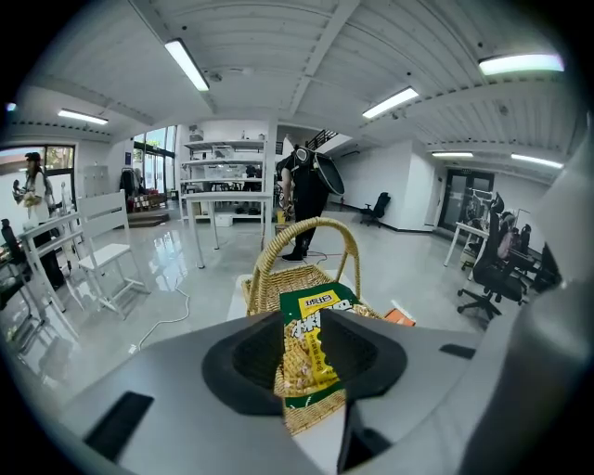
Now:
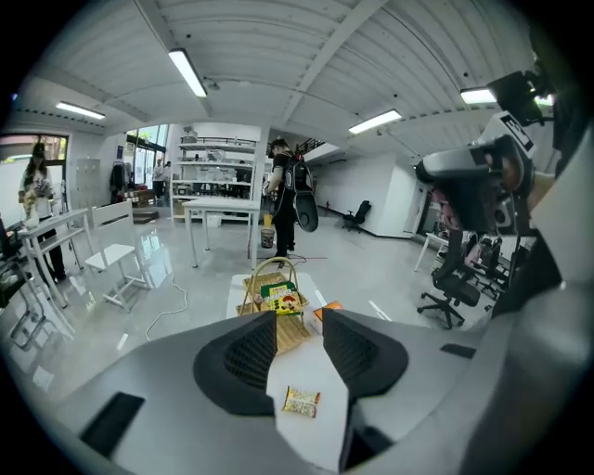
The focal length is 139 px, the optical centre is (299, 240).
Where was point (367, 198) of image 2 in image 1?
[385, 189]
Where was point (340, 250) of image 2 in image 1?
[362, 246]
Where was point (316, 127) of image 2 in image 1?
[326, 117]
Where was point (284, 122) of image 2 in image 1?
[292, 114]
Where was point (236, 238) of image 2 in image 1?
[248, 237]
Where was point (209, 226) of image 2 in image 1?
[219, 225]
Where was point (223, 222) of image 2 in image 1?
[234, 221]
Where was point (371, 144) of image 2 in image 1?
[385, 131]
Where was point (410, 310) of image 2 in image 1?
[448, 309]
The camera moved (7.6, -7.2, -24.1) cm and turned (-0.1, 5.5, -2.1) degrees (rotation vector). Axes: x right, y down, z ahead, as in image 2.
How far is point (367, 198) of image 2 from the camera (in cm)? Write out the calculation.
Same point in image 1: (385, 189)
Lens distortion: too large to triangulate
Depth by eye ≈ 436.8 cm
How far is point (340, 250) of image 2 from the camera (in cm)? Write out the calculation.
Same point in image 1: (362, 246)
Lens distortion: small
Without the rotation = (362, 246) rotated by (0.1, -5.5, 2.1) degrees = (346, 248)
Parallax in x = 346 - 340 = 6 px, too small to triangulate
Depth by eye ≈ 270.4 cm
